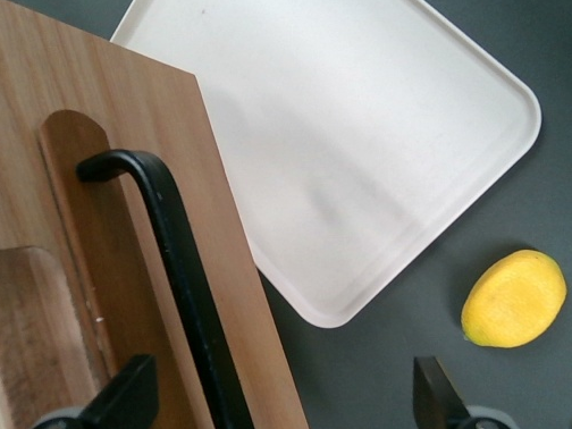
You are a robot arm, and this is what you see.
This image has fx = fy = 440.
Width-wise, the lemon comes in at 5.5 cm.
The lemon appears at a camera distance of 31.2 cm.
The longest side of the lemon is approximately 8.3 cm.
